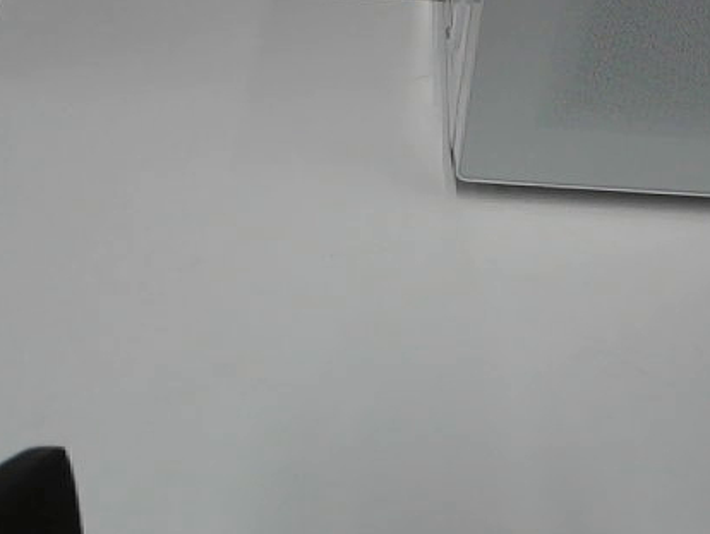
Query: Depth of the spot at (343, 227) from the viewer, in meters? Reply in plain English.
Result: Along the camera's viewing axis, the spot at (343, 227) is 0.514 m out.
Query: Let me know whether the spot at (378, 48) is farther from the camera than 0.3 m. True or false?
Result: True.
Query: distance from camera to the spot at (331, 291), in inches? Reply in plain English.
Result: From the lens, the spot at (331, 291) is about 18.9 in away.
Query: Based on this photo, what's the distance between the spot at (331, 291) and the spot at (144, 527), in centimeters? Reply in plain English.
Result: Measured in 3D, the distance from the spot at (331, 291) to the spot at (144, 527) is 16.1 cm.
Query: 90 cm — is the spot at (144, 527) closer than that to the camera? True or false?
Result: True.
